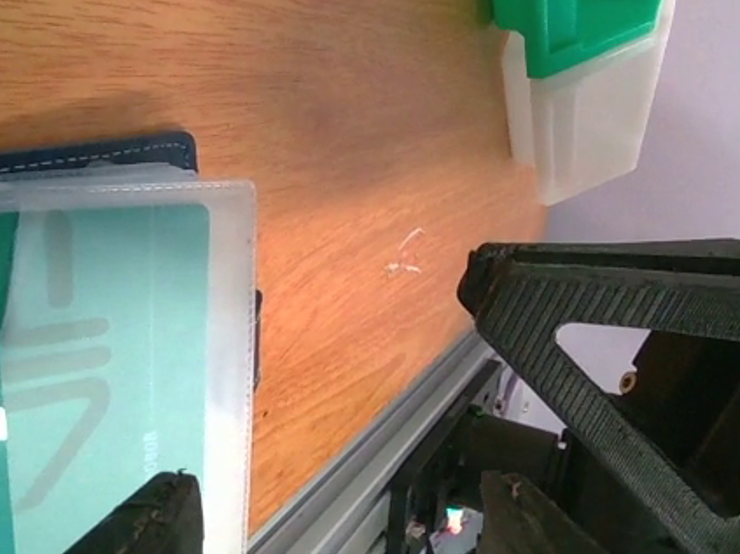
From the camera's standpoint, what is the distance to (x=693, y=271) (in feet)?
0.506

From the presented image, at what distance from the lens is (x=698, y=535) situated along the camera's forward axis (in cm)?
13.8

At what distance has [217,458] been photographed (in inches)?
5.86

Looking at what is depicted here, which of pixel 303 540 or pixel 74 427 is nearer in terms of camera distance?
pixel 74 427

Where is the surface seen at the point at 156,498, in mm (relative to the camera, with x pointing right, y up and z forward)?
(-26, -27, 83)

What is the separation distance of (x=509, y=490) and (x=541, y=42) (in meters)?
0.293

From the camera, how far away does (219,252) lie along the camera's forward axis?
136 millimetres

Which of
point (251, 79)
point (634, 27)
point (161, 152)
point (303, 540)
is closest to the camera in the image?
point (161, 152)

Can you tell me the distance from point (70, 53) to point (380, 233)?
0.172 metres

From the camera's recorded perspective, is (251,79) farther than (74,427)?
Yes

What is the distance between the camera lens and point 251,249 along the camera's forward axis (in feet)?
0.466

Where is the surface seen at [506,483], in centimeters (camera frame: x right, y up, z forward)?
(1.8, -2.7, 9.1)

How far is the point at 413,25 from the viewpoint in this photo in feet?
0.900

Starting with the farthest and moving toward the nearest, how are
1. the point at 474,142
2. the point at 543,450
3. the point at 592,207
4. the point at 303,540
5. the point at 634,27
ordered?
the point at 592,207, the point at 543,450, the point at 474,142, the point at 634,27, the point at 303,540

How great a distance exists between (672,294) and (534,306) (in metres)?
0.026

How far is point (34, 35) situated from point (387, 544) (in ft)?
1.065

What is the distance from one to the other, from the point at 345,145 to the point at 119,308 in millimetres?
132

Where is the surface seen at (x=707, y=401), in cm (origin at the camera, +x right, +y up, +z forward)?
(8.0, -2.9, 16.5)

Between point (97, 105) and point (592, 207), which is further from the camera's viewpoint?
point (592, 207)

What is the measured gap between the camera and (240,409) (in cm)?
15.0

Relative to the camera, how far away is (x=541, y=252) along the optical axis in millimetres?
149

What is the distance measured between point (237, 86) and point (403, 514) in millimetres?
264

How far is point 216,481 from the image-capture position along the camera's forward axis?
0.152m
